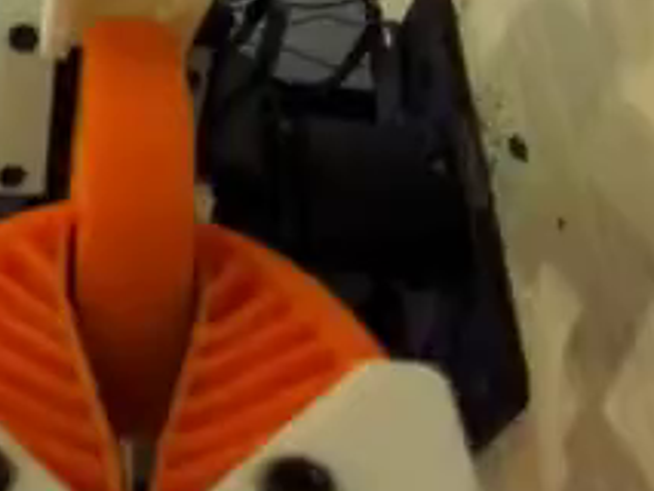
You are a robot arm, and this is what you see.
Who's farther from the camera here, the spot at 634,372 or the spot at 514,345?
The spot at 514,345.
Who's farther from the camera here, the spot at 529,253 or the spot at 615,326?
The spot at 529,253.
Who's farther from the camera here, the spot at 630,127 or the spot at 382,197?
The spot at 382,197.
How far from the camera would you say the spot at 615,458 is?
Roughly 13.9in.
